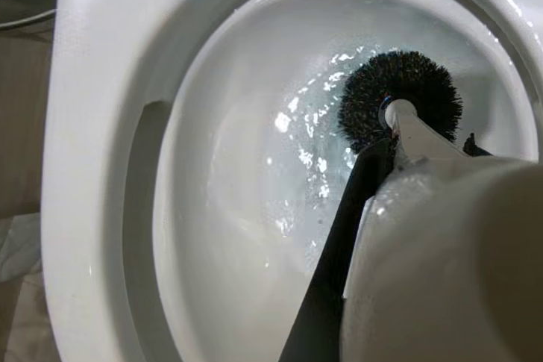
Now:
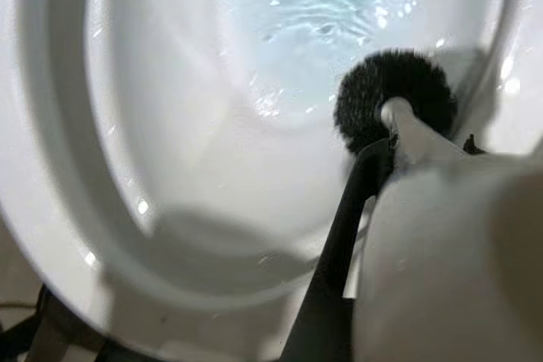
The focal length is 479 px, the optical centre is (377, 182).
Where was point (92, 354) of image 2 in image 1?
out of view
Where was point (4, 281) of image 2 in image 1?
out of view
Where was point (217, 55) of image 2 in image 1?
[266, 222]
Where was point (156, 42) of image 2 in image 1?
[212, 223]
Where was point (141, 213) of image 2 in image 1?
out of view
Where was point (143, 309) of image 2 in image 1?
out of view
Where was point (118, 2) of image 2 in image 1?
[180, 198]
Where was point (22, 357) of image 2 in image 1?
out of view
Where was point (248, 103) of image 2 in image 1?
[297, 263]
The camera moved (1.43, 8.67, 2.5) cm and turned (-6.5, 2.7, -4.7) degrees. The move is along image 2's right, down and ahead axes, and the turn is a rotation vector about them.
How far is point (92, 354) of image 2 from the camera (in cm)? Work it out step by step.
In image 1: out of view, so can't triangulate
Depth ≈ 55.1 cm
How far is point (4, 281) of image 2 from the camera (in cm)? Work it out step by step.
In image 1: out of view, so can't triangulate
Depth ≈ 83.2 cm
